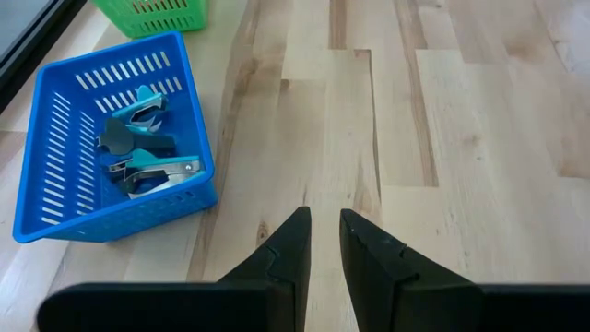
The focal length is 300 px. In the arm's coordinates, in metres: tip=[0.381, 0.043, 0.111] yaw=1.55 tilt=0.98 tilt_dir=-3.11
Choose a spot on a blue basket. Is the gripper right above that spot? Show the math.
Blue basket: at (75, 207)
Where the gripper would land: (325, 291)
Gap right in the picture ≈ -0.171 m
Gap up in the picture ≈ 0.050 m
Picture right, in the arm's axes = (cos(yaw), sin(yaw)) = (cos(1.55), sin(1.55)) = (0.021, 1.000)
Picture up, in the arm's axes = (-sin(yaw), cos(yaw)) = (-1.000, 0.021)
Move = gap right × picture right + gap up × picture up = -0.171 × (0.021, 1.000) + 0.050 × (-1.000, 0.021) = (-0.054, -0.170) m
New position = tip + move = (0.381, 0.043) + (-0.054, -0.170) = (0.327, -0.127) m
Distance to move = √((-0.054)² + (-0.170)²) = 0.178 m
Lined up (within 0.02 m)? 0.178 ≥ 0.02, so no
